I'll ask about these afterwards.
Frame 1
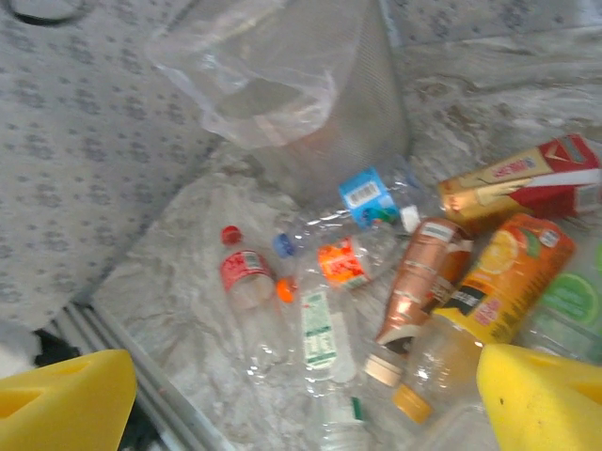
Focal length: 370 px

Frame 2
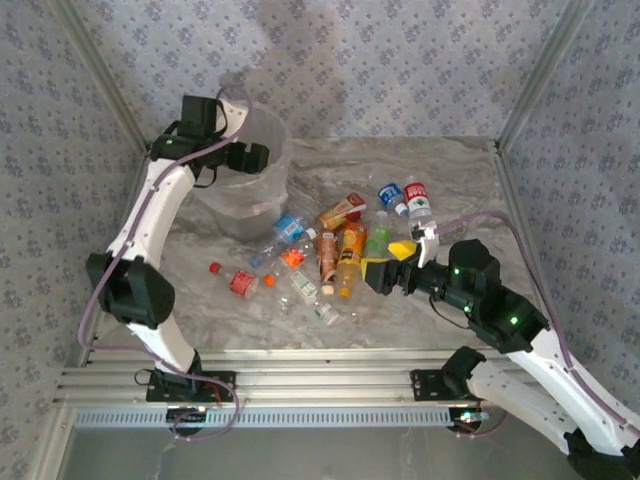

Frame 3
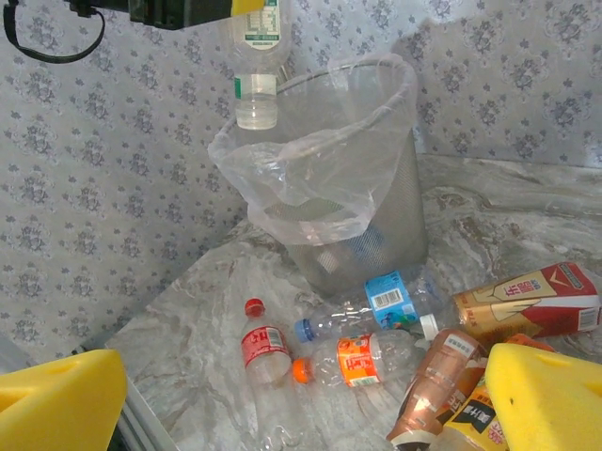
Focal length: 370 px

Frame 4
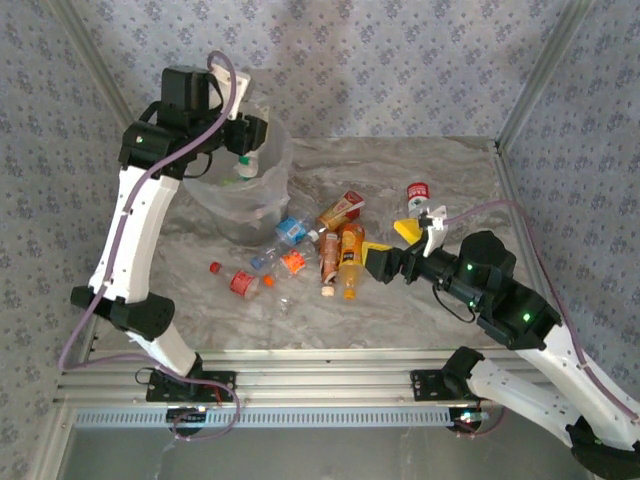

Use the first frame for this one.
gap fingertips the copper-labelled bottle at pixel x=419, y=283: 0.272 m
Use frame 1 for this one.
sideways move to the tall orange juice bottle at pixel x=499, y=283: Right 0.163 m
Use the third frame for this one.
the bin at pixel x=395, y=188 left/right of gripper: Right
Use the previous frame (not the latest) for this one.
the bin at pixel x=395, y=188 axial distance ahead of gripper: 0.355 m
